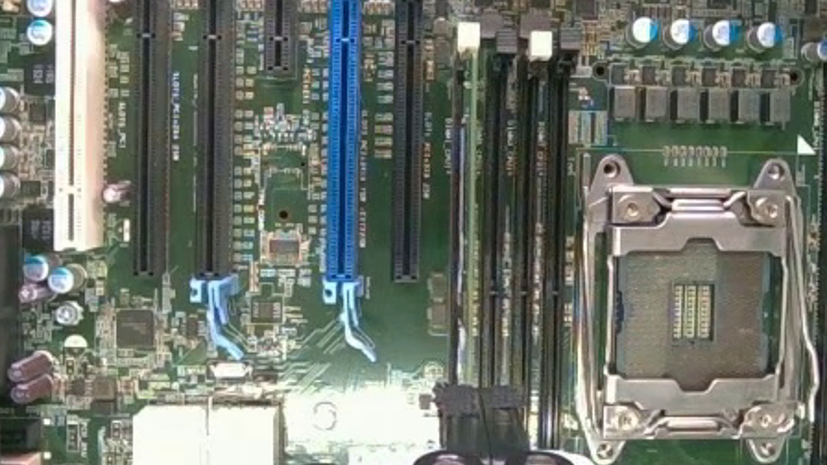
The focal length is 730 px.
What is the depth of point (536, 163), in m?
0.24
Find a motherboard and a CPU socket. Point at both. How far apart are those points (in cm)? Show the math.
Motherboard: pixel (383, 141), depth ≈ 23.7 cm
CPU socket: pixel (695, 338), depth ≈ 24.1 cm
Difference across the image ≈ 12.2 cm
Depth difference = 24.1 - 23.7 = 0.4 cm
Total distance = √(difference across the image² + depth difference²) = √(12.2² + 0.4²) = 12.2 cm
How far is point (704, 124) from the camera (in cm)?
24.2
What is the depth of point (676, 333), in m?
0.24
